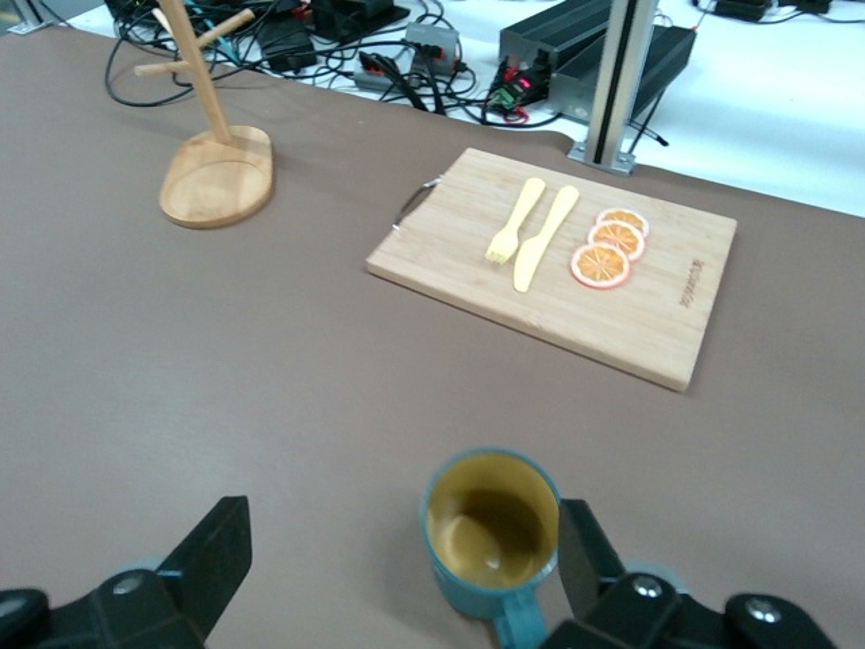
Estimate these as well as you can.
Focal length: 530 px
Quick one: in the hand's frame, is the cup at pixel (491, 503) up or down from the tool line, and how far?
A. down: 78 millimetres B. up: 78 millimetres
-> A
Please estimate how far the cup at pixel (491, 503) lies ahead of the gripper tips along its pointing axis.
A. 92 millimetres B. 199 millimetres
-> B
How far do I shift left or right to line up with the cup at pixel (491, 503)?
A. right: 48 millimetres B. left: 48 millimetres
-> A
